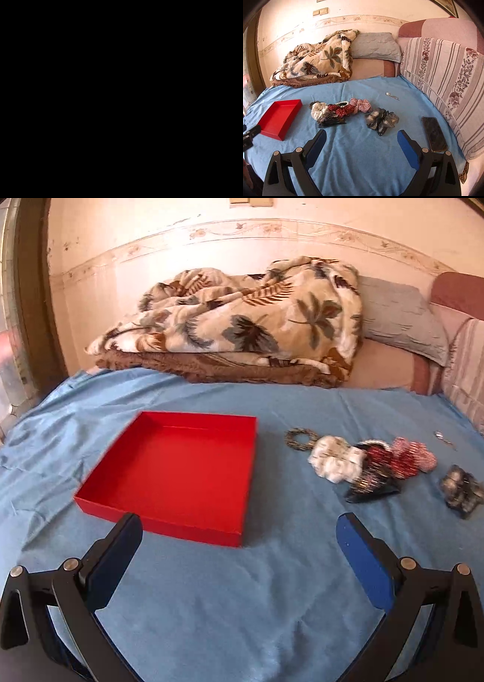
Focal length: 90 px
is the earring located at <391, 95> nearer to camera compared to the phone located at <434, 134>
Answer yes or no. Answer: no
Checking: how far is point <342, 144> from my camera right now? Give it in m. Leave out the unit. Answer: 0.249
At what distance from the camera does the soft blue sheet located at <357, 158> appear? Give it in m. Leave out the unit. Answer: 0.212
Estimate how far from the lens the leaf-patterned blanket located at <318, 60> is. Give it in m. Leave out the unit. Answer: 0.516
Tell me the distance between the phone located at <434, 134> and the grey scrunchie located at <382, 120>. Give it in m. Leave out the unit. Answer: 0.202
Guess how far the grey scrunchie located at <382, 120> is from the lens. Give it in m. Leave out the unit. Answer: 0.258
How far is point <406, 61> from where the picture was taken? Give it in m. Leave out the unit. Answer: 0.534
